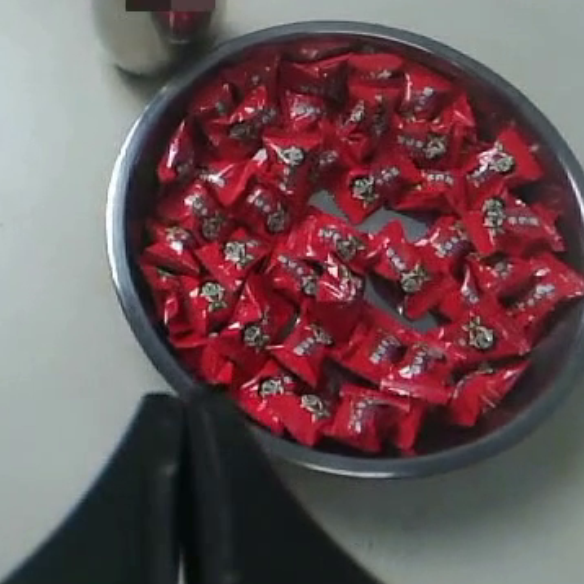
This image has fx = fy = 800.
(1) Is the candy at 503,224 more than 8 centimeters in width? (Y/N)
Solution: N
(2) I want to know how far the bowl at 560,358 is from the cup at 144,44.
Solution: 24.5 centimeters
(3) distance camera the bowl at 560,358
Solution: 35.8 centimeters
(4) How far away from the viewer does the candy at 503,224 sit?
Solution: 38.9 centimeters
